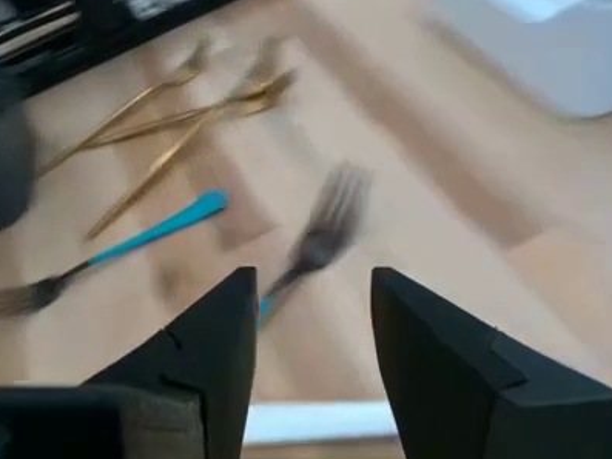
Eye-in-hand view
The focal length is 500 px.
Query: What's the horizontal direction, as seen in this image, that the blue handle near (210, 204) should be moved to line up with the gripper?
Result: right
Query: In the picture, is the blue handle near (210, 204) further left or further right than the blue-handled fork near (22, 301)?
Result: right
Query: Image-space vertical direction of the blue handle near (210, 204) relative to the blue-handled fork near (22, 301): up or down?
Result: up
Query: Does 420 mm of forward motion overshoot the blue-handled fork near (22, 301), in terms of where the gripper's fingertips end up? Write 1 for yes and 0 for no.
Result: 1
